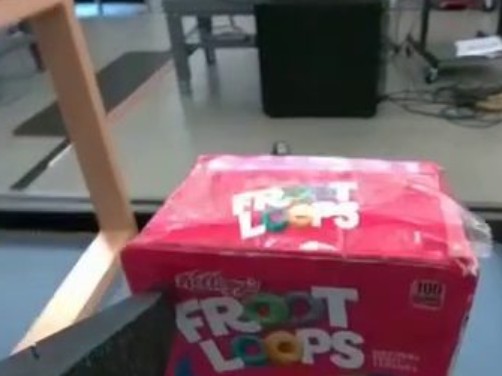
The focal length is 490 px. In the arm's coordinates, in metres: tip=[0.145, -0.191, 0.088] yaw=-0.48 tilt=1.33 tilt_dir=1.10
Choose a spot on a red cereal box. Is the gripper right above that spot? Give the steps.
Red cereal box: at (315, 319)
Spot straight below the gripper: (361, 307)
Error right in the picture ≈ -0.011 m
Error up in the picture ≈ -0.006 m
Picture right, in the arm's axes = (cos(yaw), sin(yaw)) = (cos(-0.48), sin(-0.48)) = (0.887, -0.462)
Picture up, in the arm's axes = (-sin(yaw), cos(yaw)) = (0.462, 0.887)
Move = error right · picture right + error up · picture up = -0.011 · (0.887, -0.462) + (-0.006) · (0.462, 0.887) = (-0.013, 0.000) m
Goal = tip + move = (0.145, -0.191) + (-0.013, 0.000) = (0.132, -0.191) m
Distance to move = √((-0.013)² + 0.000²) = 0.013 m
Lined up (within 0.02 m)? 0.013 < 0.02, so yes
